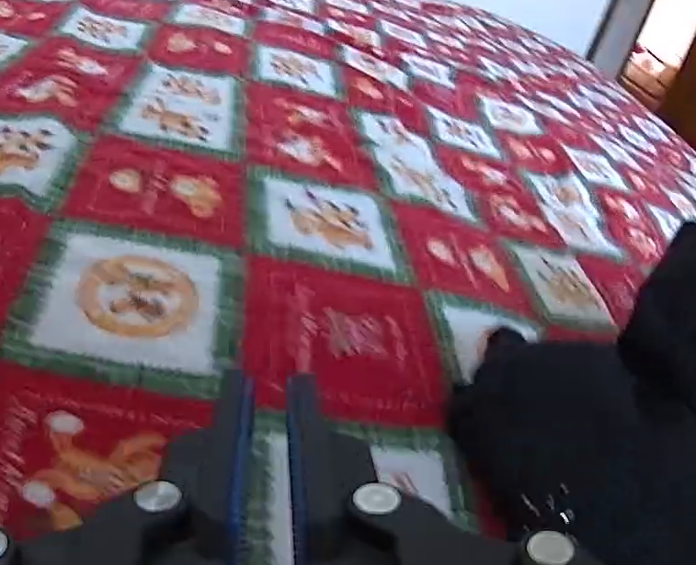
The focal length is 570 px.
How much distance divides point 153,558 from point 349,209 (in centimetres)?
29.5

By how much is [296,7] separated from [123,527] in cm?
82.8

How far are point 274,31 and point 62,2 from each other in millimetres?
241

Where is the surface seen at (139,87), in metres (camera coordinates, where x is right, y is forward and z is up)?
(-0.157, 0.390, 0.149)

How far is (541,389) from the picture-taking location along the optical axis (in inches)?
9.55

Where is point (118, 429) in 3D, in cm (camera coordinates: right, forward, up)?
(-7.9, 18.1, -5.3)

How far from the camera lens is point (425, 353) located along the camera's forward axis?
0.884 feet

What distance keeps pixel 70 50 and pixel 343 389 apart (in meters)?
0.37

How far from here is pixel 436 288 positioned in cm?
31.5

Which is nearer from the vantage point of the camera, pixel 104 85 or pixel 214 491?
pixel 214 491

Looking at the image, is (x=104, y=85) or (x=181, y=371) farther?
(x=104, y=85)

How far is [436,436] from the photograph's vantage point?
0.766 ft

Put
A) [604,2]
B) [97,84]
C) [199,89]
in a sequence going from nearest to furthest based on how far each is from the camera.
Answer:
[97,84], [199,89], [604,2]

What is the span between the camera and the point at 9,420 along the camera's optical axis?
164mm

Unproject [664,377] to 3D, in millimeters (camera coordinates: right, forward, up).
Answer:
(168, 261, -51)

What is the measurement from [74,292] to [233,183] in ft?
0.44

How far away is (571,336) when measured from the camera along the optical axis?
0.35 meters

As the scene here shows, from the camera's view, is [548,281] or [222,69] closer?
[548,281]

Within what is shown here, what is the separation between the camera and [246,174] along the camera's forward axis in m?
0.34

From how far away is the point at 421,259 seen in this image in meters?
0.33

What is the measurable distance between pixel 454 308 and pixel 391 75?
0.39 m

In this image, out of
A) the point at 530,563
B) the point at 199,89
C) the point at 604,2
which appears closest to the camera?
the point at 530,563

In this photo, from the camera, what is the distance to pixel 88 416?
0.18 m
